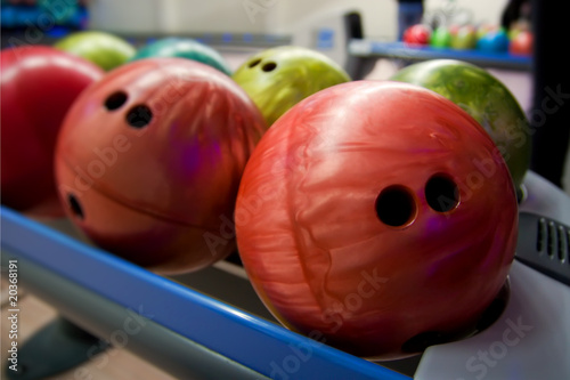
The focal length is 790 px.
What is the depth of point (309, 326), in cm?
74.4
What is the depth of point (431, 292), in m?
0.688
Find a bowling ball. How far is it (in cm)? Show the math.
Location: (376, 218)
Edge pixels: (244, 172), (509, 266)
Size in pixels = sqrt((509 - 244)^2 + (266 - 172)^2) = 281 px
Real size ≈ 25.1 cm
Depth = focal length * real size / size in pixels = 790 * 25.1 / 281 = 70.6 cm
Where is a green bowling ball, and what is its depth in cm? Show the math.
Location: (479, 105)
Edge pixels: (426, 61), (530, 151)
Size in pixels = sqrt((530 - 426)^2 + (151 - 61)^2) = 138 px
Real size ≈ 16.0 cm
Depth = focal length * real size / size in pixels = 790 * 16.0 / 138 = 91.6 cm
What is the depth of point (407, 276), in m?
0.681
